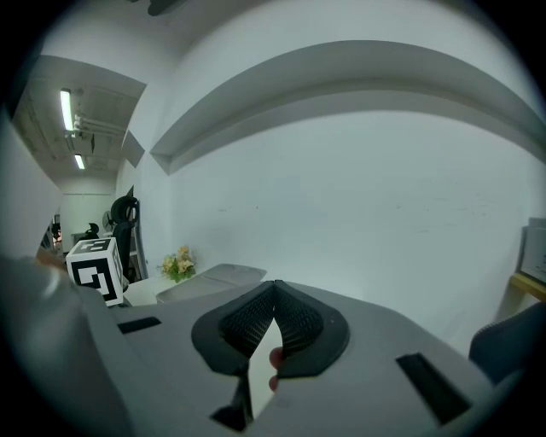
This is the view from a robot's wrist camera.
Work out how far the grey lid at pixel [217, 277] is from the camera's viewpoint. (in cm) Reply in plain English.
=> The photo places the grey lid at pixel [217, 277] at a depth of 33.1 centimeters.
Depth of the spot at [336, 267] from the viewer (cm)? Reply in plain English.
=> In camera coordinates, the spot at [336, 267] has a depth of 34.0 centimeters.
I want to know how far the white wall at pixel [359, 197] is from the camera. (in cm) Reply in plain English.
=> The z-distance from the camera to the white wall at pixel [359, 197] is 30.9 centimeters.
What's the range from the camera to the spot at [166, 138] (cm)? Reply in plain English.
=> The spot at [166, 138] lies at roughly 52.8 centimeters from the camera.
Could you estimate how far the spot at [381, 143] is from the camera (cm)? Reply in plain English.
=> The z-distance from the camera to the spot at [381, 143] is 27.0 centimeters.
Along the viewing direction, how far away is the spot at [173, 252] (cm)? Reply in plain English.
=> Measured from the camera, the spot at [173, 252] is 74.1 centimeters away.
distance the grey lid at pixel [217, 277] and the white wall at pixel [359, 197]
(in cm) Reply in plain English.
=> In the real scene, the grey lid at pixel [217, 277] and the white wall at pixel [359, 197] are separated by 45.2 centimeters, point to point.
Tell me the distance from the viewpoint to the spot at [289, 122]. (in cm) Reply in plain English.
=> The spot at [289, 122] has a depth from the camera of 37.9 centimeters.
